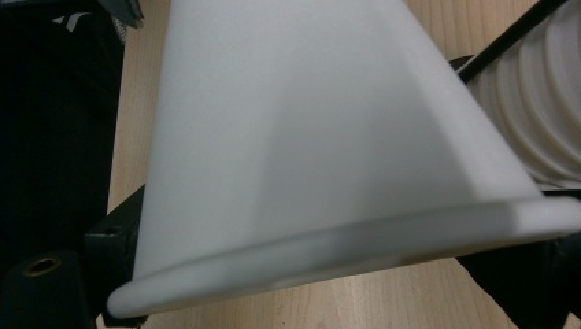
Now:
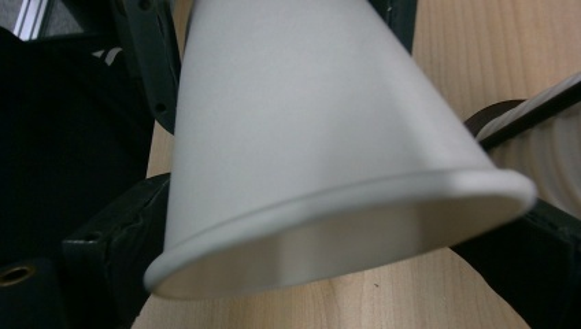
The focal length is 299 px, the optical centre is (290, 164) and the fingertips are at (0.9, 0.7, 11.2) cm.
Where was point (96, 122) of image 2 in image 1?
[61, 87]
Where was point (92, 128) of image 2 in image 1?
[57, 93]
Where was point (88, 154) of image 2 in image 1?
[54, 118]
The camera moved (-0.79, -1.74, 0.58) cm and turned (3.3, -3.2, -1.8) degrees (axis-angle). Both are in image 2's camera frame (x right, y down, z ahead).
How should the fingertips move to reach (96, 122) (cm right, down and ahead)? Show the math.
Match in image 1: (61, 87)
Lens distortion: small
With the camera's turn undone = (61, 87) rotated by (-3.3, 3.2, 1.8) degrees = (91, 101)
Disparity in y = 101 - 122 = -21 px
Pixels from centre = 101 - 164 = -63 px
Depth = (focal length × move down - pixels from centre × move ahead) / disparity = (299 × (-1.74) - (-63) × 0.58) / (-21) = (-520.26 - (-36.54)) / (-21) = -483.72 / (-21) = 23.0 cm
Right of the camera = (x - centre x) × depth / focal length = (96 - 290) × 23.0 / 299 = -14.9 cm
Down from the camera = (y - centre y) × depth / focal length = (122 - 164) × 23.0 / 299 = -3.2 cm
From the fingertips = (right, down, depth) - fingertips = (-14.9, -3.2, 23.0) - (0.9, 0.7, 11.2) = (-15.8, -3.9, 11.8) cm
Between the fingers? no
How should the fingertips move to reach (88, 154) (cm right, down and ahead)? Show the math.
Match in image 1: (54, 118)
Lens distortion: small
With the camera's turn undone = (54, 118) rotated by (-3.3, 3.2, 1.8) degrees = (83, 130)
Disparity in y = 130 - 154 = -24 px
Pixels from centre = 130 - 164 = -34 px
Depth = (focal length × move down - pixels from centre × move ahead) / disparity = (299 × (-1.74) - (-34) × 0.58) / (-24) = (-520.26 - (-19.72)) / (-24) = -500.54 / (-24) = 20.9 cm
Right of the camera = (x - centre x) × depth / focal length = (88 - 290) × 20.9 / 299 = -14.1 cm
Down from the camera = (y - centre y) × depth / focal length = (154 - 164) × 20.9 / 299 = -0.7 cm
From the fingertips = (right, down, depth) - fingertips = (-14.1, -0.7, 20.9) - (0.9, 0.7, 11.2) = (-15.0, -1.4, 9.7) cm
Between the fingers? no
